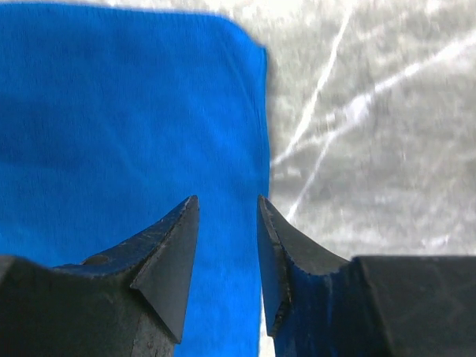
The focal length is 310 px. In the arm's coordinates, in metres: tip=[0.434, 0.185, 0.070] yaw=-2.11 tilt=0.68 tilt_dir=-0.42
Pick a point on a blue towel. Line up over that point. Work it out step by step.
Blue towel: at (117, 113)
Spot straight below the gripper: (236, 179)
Error right in the image ≈ -0.076 m
Error up in the image ≈ 0.042 m
Image right, in the arm's axes = (cos(yaw), sin(yaw)) = (cos(-2.11), sin(-2.11)) = (-0.513, -0.858)
Image up, in the arm's axes = (-sin(yaw), cos(yaw)) = (0.858, -0.513)
Move = error right × image right + error up × image up = -0.076 × (-0.513, -0.858) + 0.042 × (0.858, -0.513) = (0.075, 0.044) m
New position = tip + move = (0.434, 0.185) + (0.075, 0.044) = (0.509, 0.229) m
Distance to move = √(0.075² + 0.044²) = 0.087 m
Lined up before moving (within 0.02 m)? 0.087 ≥ 0.02, so no
